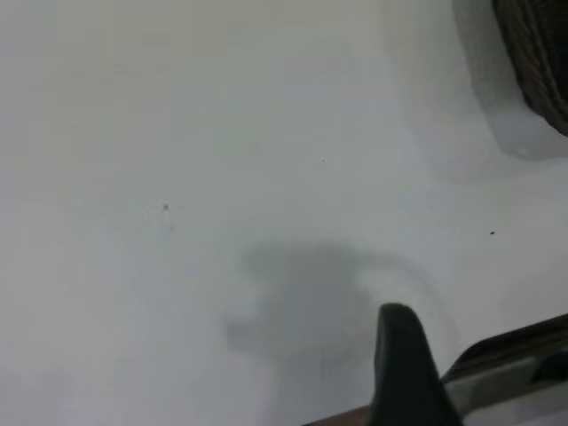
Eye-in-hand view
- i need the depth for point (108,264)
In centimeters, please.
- about 51.1 cm
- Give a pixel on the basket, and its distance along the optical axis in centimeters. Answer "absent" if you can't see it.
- (540,53), 39.5 cm
